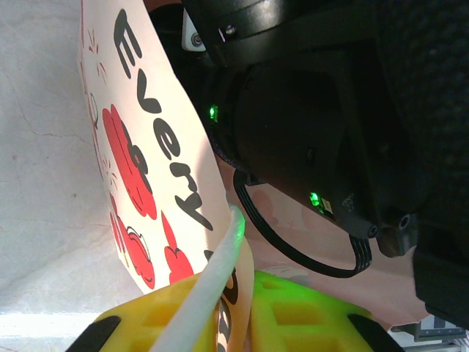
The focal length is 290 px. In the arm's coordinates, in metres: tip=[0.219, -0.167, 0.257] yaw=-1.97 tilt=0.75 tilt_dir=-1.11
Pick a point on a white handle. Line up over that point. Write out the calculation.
White handle: at (213, 287)
Where the gripper would land: (151, 248)
Gap right in the picture ≈ -0.018 m, ignoring height (the point only appears right of the landing spot because of the viewpoint)
Gap up in the picture ≈ 0.007 m, ignoring height (the point only appears below the landing spot because of the viewpoint)
Picture right, in the arm's axes = (cos(yaw), sin(yaw)) = (cos(-1.97), sin(-1.97)) = (-0.389, -0.921)
Picture up, in the arm's axes = (-sin(yaw), cos(yaw)) = (0.921, -0.389)
Move = gap right · picture right + gap up · picture up = -0.018 · (-0.389, -0.921) + 0.007 · (0.921, -0.389) = (0.013, 0.014) m
Target = tip + move = (0.219, -0.167) + (0.013, 0.014) = (0.232, -0.153) m
Distance to move = √(0.013² + 0.014²) = 0.019 m
Lined up before moving (within 0.02 m)? 0.019 < 0.02, so yes
